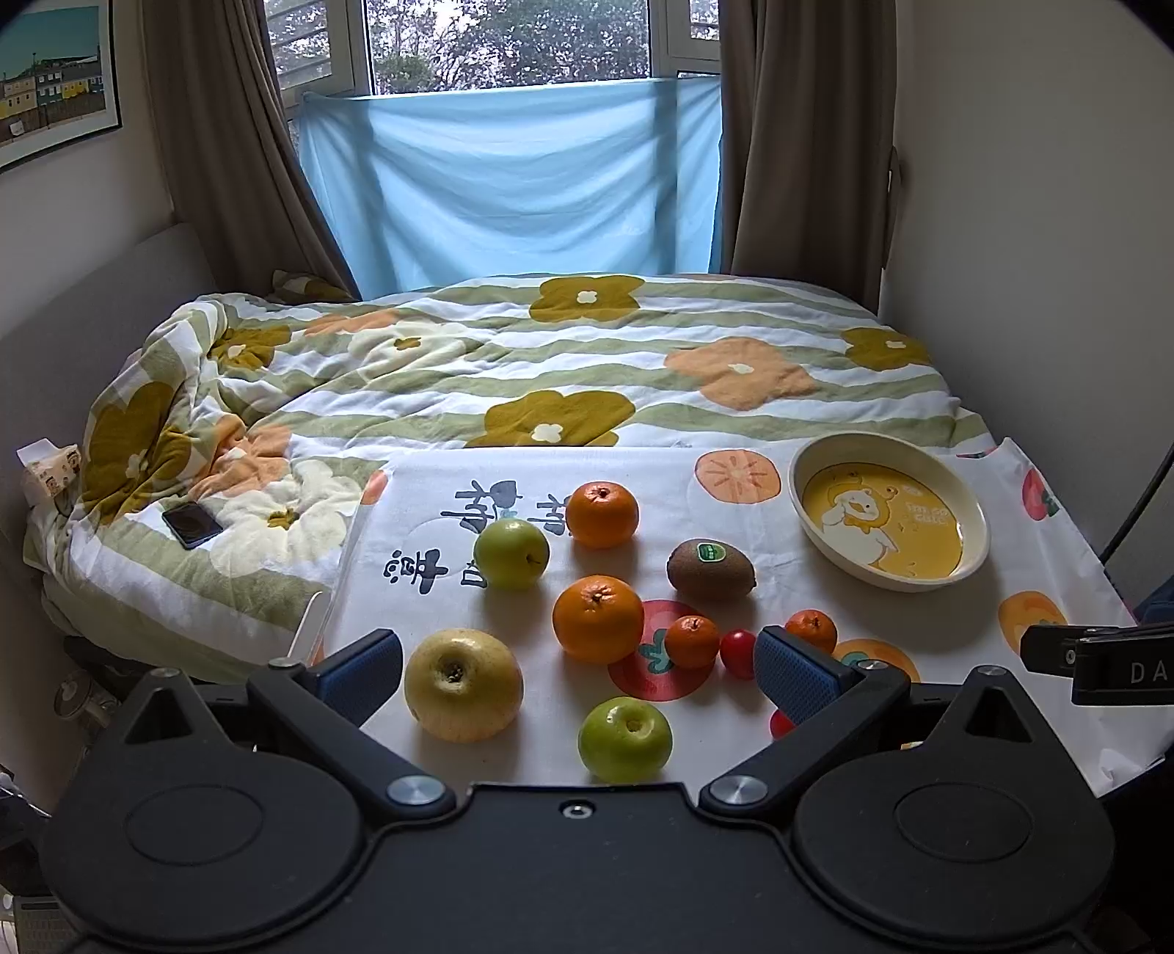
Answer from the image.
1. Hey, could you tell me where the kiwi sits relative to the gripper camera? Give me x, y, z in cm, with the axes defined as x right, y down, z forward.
(9.3, 4.1, 37.4)
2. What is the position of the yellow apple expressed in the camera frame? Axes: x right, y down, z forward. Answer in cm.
(-6.3, 9.9, 29.2)
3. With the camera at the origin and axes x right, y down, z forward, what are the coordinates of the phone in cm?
(-64.3, 2.4, 75.3)
